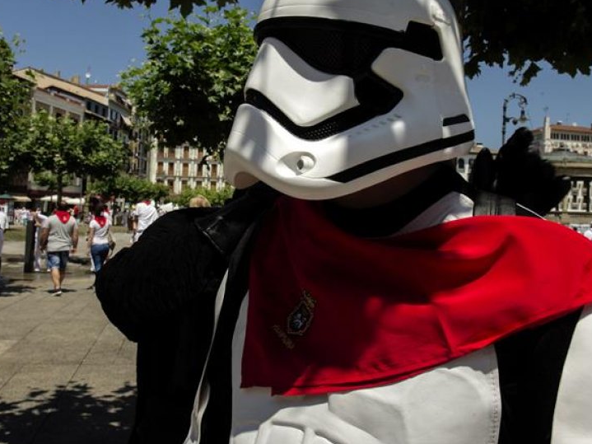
Query: Give me the range from the camera to the helmet mouth vent seen at (341,122). (Unit: cm) Number only.
Result: 91.8
Query: How far from the helmet eye slit seen at (347,42) is the helmet mouth vent seen at (341,122)? (Unit: cm) Number only.
Result: 9.8
